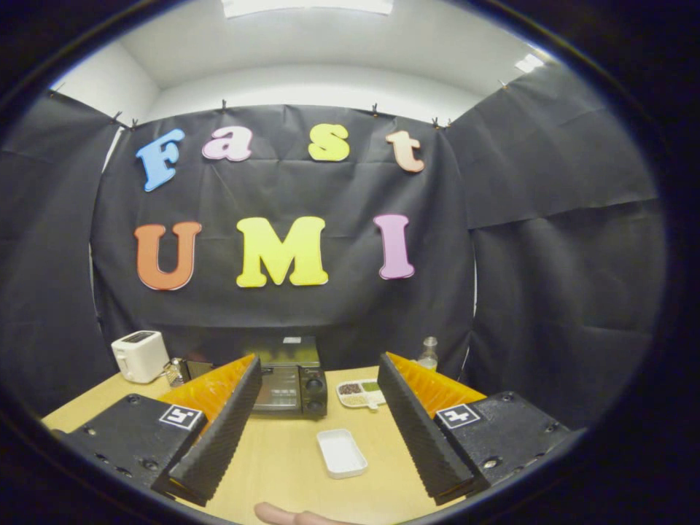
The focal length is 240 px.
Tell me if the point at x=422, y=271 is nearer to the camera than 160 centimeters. yes
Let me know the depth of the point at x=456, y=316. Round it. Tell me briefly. Maybe 97 centimeters.
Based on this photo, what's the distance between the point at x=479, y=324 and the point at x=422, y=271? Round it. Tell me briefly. Around 41 centimeters.
